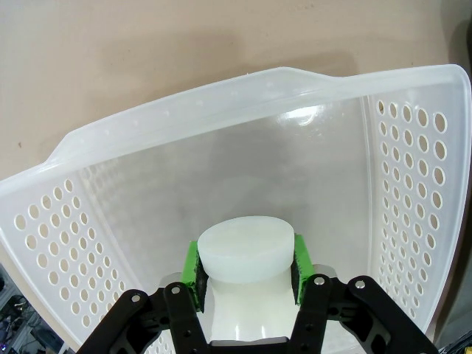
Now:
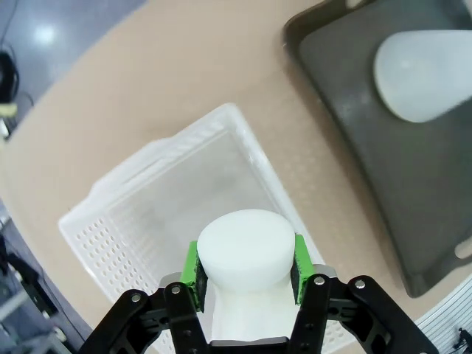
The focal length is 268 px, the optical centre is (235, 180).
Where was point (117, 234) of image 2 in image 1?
[94, 211]
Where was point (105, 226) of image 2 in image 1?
[76, 197]
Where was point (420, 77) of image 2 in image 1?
out of view
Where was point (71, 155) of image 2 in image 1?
[43, 53]
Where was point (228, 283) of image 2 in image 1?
moved
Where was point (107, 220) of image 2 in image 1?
[80, 184]
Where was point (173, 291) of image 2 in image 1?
on the gripper
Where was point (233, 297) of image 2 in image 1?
moved
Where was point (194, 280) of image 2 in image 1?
on the gripper
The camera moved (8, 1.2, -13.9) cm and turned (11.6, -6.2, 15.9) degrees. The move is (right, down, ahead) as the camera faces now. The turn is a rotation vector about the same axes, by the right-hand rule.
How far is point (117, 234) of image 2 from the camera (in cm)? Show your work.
Match in image 1: (94, 211)
Lens distortion: too large to triangulate
Estimated depth ≈ 30.4 cm
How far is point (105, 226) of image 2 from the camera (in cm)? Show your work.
Match in image 1: (76, 197)
Lens distortion: too large to triangulate
Estimated depth ≈ 29.2 cm
